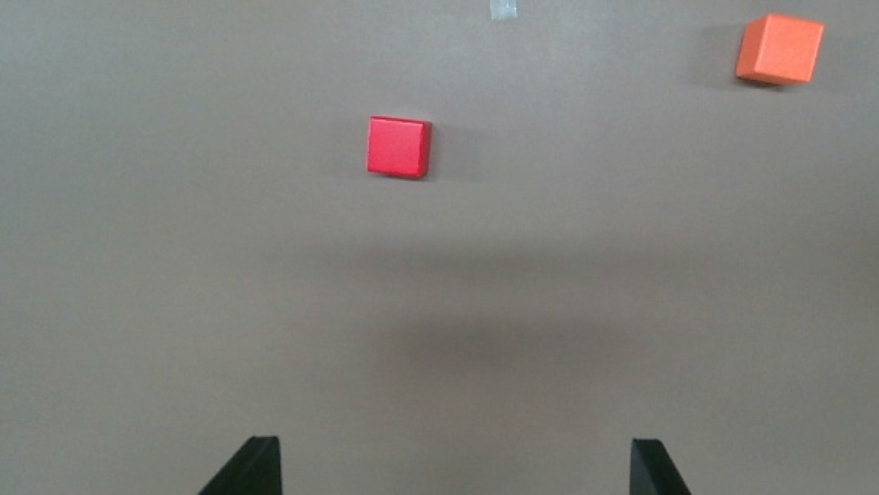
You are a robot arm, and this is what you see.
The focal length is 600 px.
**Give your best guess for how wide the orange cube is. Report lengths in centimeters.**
6.1 cm

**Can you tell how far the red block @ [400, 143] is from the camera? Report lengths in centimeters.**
51.8 cm

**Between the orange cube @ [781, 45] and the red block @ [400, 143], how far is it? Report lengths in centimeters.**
33.3 cm

